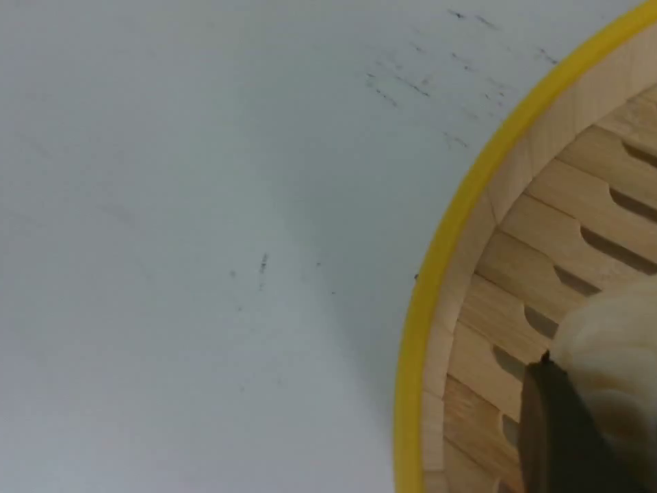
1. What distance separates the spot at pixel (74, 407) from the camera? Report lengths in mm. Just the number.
257
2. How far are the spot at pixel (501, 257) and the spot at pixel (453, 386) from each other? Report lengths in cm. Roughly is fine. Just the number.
4
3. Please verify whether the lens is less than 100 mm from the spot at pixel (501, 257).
no
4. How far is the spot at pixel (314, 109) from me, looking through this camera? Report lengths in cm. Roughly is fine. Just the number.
27
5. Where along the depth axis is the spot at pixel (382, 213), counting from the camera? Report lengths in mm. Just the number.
237
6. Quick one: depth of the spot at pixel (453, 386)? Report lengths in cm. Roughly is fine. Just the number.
16
